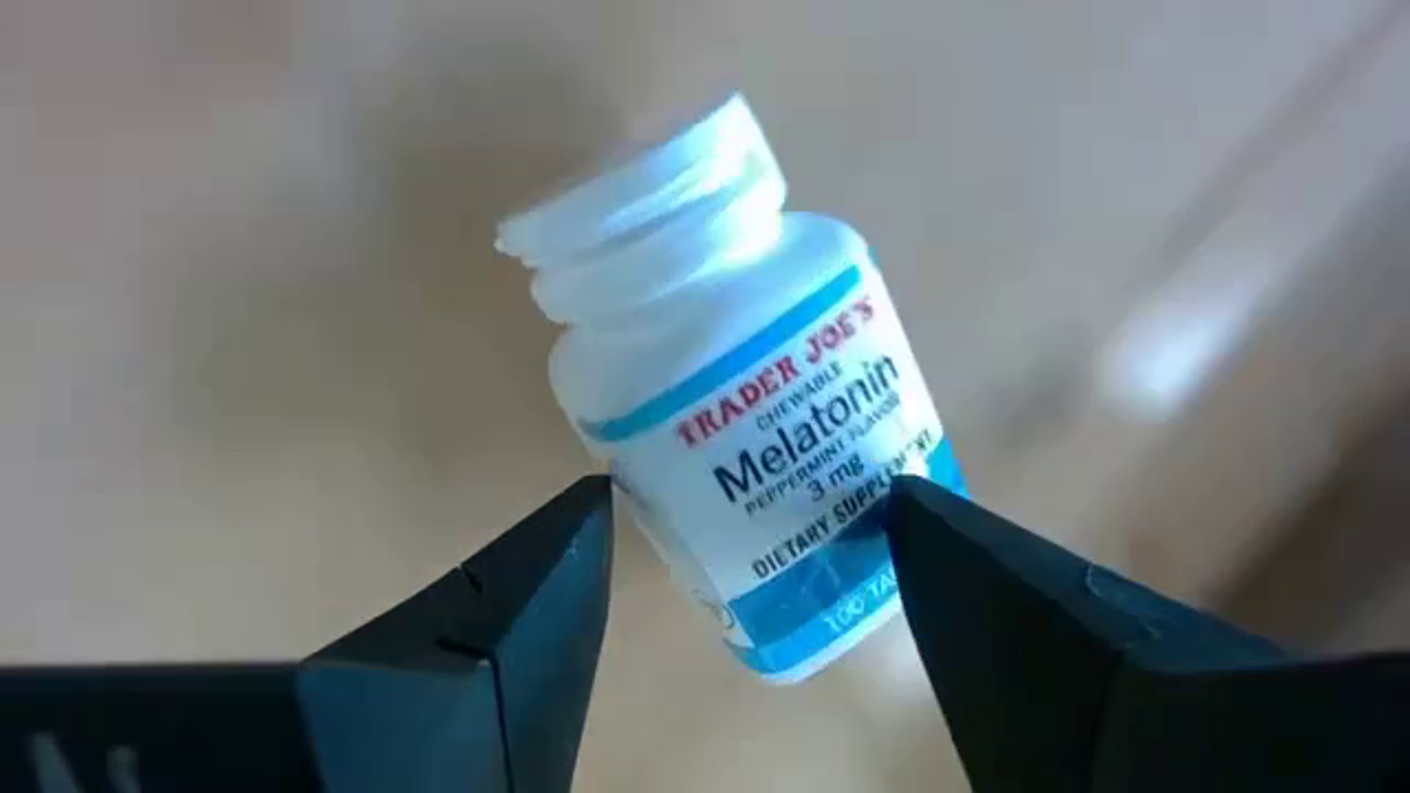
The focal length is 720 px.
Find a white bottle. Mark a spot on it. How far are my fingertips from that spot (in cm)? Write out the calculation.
Where the fingertips would meet: pixel (775, 520), depth ≈ 10.9 cm
White bottle: pixel (736, 375), depth ≈ 9.3 cm
Ahead = object depth - fingertip depth = 9.3 - 10.9 = -1.6 cm
Right of the fingertips ≈ -0.6 cm
Down from the fingertips ≈ -2.1 cm
Distance = √(ahead² + right² + down²) = √((-1.6)² + (-0.6)² + (-2.1)²) = 2.7 cm
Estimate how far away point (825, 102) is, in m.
0.119
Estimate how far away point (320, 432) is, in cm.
10.2
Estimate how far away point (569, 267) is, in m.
0.091
